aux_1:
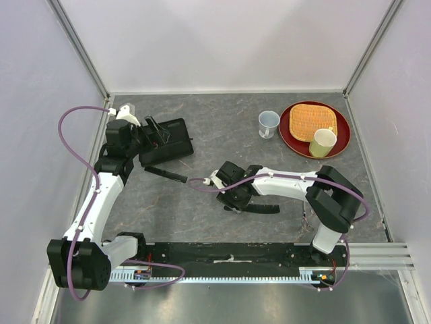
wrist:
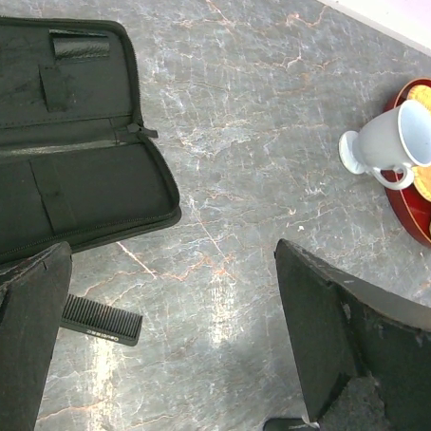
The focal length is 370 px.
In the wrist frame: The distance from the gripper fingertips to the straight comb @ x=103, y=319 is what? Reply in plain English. Measured at the fingertips, my distance to the straight comb @ x=103, y=319 is 21.5 cm.
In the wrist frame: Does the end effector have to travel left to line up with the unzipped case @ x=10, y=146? yep
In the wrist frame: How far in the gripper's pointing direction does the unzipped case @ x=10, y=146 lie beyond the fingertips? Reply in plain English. The remaining forward travel before the fingers are even with the unzipped case @ x=10, y=146 is 15.6 cm.
